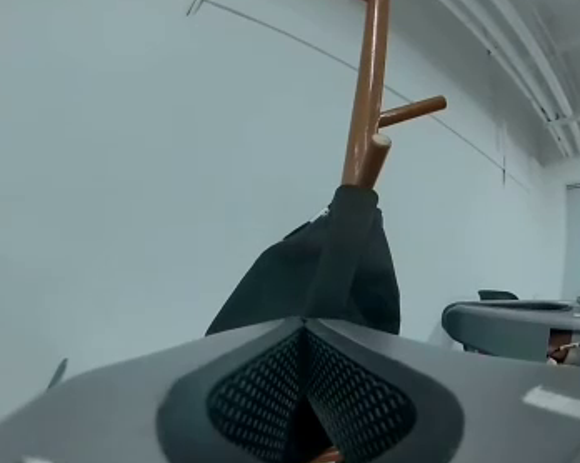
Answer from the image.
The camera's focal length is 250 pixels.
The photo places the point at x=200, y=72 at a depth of 0.80 meters.
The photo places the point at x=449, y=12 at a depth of 1.46 meters.
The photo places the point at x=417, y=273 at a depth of 1.25 meters.
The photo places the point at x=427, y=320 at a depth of 1.30 meters.
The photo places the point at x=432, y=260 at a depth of 1.30 meters.
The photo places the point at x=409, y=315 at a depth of 1.23 meters.
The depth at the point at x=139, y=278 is 0.76 meters.
